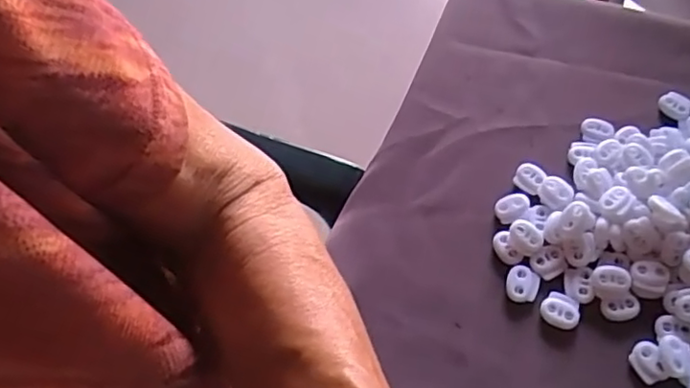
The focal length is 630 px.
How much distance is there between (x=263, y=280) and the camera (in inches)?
10.26

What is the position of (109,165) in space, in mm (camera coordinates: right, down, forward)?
(-77, -10, 223)

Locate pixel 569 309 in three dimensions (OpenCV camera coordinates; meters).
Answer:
(0.132, 0.068, 0.360)

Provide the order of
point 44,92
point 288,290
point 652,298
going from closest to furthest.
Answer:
point 44,92, point 288,290, point 652,298

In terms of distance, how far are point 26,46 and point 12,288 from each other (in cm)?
6.8

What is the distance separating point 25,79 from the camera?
18.5 centimetres

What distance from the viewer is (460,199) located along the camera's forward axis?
0.410 m

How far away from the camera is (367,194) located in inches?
16.70

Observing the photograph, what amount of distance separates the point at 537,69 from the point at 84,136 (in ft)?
1.095

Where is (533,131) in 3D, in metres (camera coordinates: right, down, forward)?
(0.133, -0.044, 0.426)

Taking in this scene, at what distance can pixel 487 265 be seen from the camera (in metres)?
0.388

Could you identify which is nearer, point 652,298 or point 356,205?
point 652,298

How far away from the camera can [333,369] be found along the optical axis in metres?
0.235

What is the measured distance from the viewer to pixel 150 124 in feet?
0.757

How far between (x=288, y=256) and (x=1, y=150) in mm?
114

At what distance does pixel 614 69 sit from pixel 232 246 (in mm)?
324

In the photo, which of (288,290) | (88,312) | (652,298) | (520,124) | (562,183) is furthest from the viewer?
(520,124)

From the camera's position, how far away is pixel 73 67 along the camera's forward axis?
19.6 centimetres

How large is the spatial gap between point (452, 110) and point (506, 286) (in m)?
0.136

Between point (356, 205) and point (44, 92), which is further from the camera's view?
point (356, 205)

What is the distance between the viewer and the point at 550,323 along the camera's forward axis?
14.28 inches

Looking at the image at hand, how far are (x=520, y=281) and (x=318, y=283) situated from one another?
16.1 cm

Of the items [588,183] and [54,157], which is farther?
[588,183]
